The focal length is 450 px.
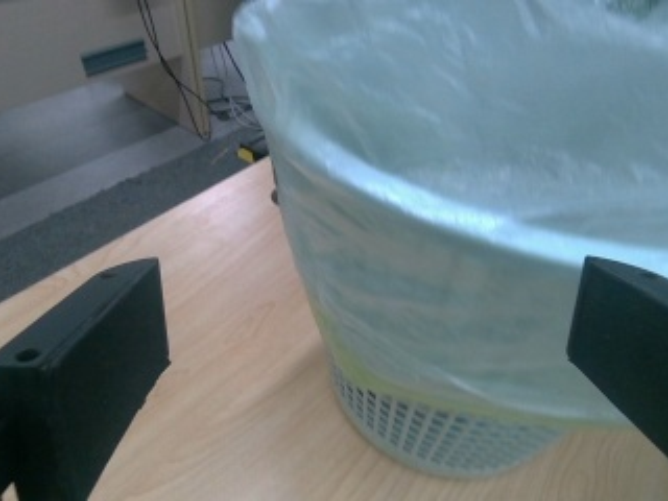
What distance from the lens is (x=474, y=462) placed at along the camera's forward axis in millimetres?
287

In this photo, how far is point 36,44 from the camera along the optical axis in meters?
1.230

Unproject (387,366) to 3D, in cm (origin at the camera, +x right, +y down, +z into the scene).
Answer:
(2.3, 5.0, 19.8)

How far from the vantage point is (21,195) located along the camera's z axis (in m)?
1.465

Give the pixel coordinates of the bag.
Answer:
(502, 157)

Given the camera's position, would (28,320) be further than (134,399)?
Yes

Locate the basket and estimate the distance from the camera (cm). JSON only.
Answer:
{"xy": [439, 428], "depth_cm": 25.4}

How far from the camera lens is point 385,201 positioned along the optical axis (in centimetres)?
14.0

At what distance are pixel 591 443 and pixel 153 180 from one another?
151.9 cm

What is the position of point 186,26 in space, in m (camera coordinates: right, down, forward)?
(-0.506, -0.771, 1.531)

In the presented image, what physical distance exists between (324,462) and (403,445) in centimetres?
6.4

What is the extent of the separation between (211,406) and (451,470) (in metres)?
0.181

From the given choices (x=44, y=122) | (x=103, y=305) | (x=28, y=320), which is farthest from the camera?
(x=44, y=122)

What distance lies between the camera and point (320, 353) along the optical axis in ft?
1.280

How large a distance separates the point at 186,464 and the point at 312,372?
0.116 meters

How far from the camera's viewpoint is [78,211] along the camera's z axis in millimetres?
1414

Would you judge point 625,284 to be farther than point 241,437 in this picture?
No

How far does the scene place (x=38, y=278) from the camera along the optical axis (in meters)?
1.202

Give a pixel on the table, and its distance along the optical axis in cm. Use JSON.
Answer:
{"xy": [218, 261], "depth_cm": 46.6}

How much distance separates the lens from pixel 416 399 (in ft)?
0.677
